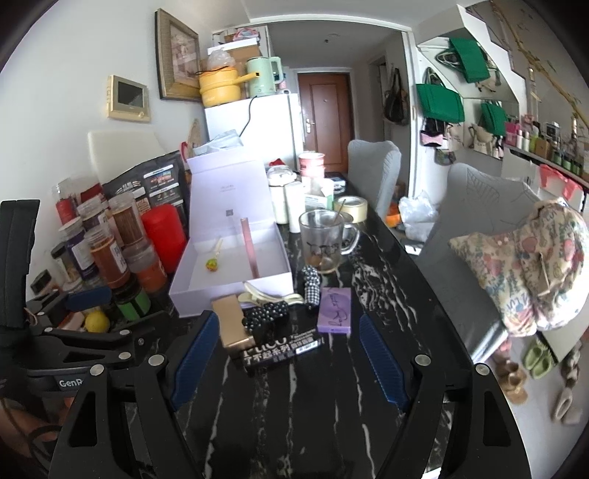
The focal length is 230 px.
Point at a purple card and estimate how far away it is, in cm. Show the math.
Position in the image: (336, 300)
Endpoints: (319, 310), (350, 310)
Span in pixels = 350 - 319 = 31 px
Physical span ≈ 5.0 cm
Depth = focal length * physical span / span in pixels = 230 * 5.0 / 31 = 37.1 cm
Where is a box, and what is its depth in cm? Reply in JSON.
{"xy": [230, 190], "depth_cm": 59.1}
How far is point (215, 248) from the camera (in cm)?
56.3
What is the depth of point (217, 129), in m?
1.063
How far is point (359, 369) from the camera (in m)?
0.268
